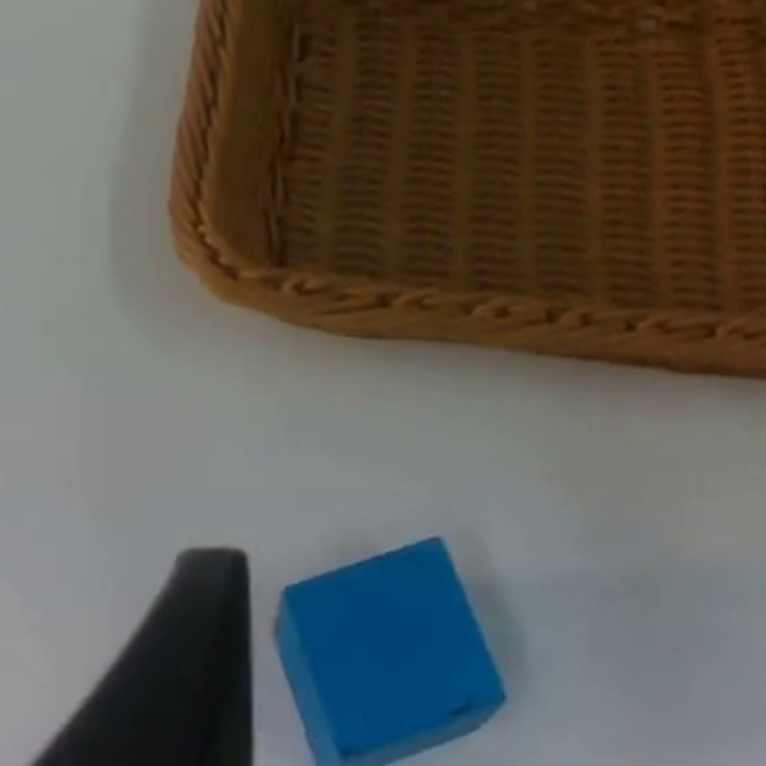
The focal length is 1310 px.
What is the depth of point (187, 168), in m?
0.417
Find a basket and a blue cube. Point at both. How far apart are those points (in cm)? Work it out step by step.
Basket: at (213, 144), depth ≈ 42.2 cm
Blue cube: at (385, 651), depth ≈ 36.4 cm
Gap across the image ≈ 15.4 cm
Depth gap = 42.2 - 36.4 = 5.8 cm
Distance = sqrt(gap across the image^2 + depth gap^2) = sqrt(15.4^2 + 5.8^2) = 16.5 cm
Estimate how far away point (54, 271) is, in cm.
46.9
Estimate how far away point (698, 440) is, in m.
0.454
